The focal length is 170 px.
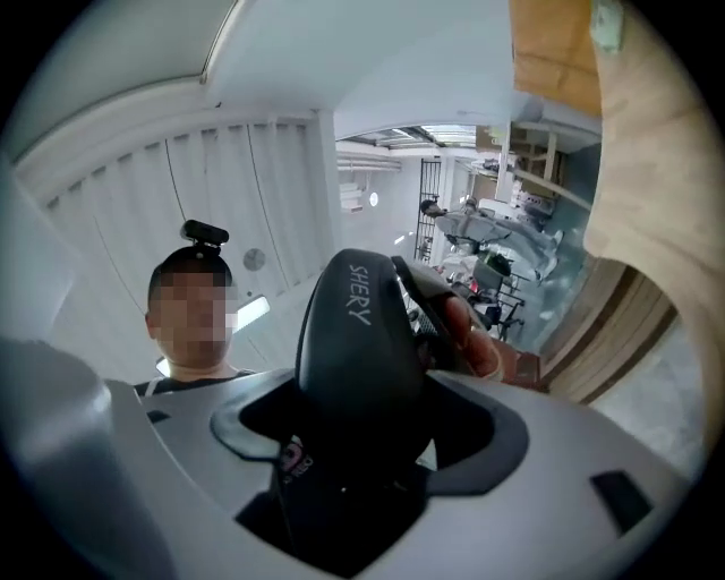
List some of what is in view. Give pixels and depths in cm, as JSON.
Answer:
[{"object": "case", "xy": [357, 350], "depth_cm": 9.2}]

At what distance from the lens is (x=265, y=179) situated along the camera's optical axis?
54.49 inches

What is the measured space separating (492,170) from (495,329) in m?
3.921

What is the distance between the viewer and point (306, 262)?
2123mm

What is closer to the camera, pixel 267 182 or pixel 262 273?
pixel 267 182

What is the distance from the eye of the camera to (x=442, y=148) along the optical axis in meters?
3.639

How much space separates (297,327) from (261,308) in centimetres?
87.5

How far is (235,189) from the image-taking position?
1.210m

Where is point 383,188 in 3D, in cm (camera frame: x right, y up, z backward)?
(68.5, 324.8, -526.5)

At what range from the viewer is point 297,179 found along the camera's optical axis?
163.2 centimetres

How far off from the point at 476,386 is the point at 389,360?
0.159ft

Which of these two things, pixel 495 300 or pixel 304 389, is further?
pixel 495 300

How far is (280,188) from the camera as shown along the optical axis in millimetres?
1533

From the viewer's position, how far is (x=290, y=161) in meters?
1.488

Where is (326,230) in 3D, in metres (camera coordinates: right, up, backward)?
(-0.443, 0.672, -2.011)

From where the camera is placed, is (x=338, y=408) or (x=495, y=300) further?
(x=495, y=300)

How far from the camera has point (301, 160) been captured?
1.572m

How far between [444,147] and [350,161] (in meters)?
2.621
